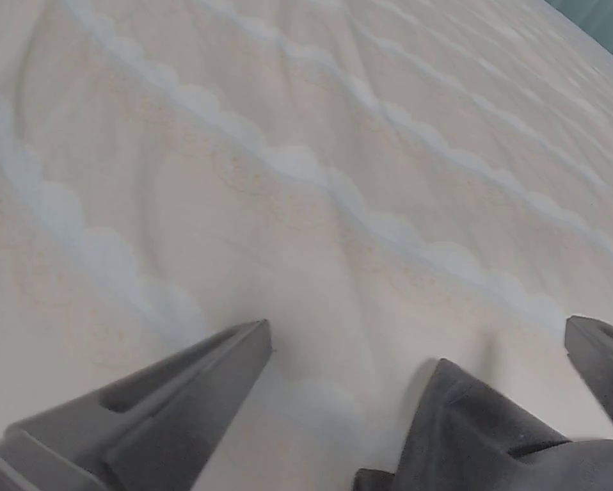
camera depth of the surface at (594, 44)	56.4 centimetres.
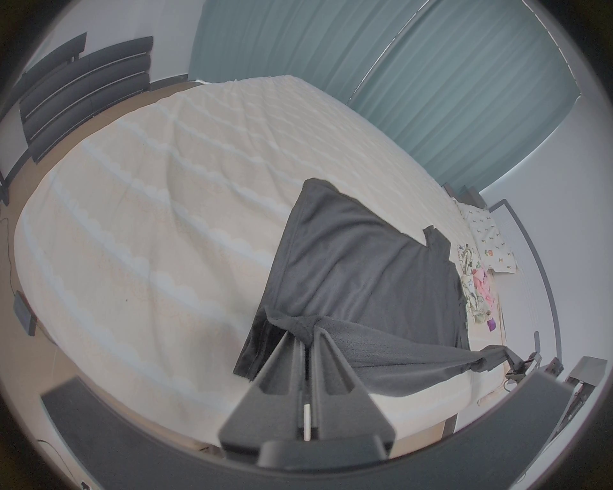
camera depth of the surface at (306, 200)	24.8 centimetres.
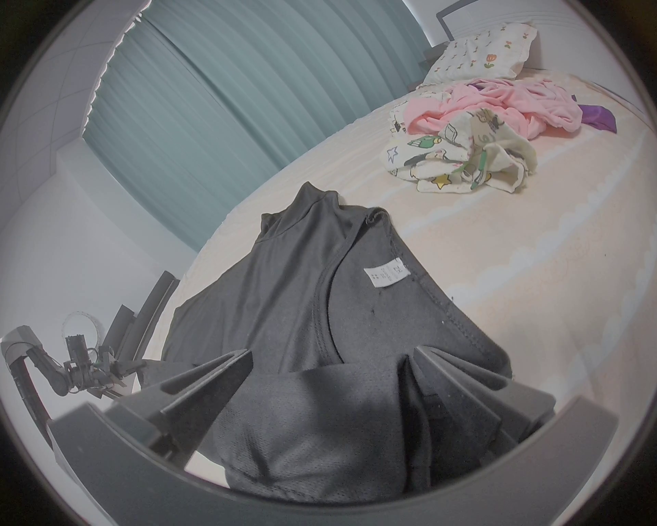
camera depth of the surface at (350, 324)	13.0 centimetres.
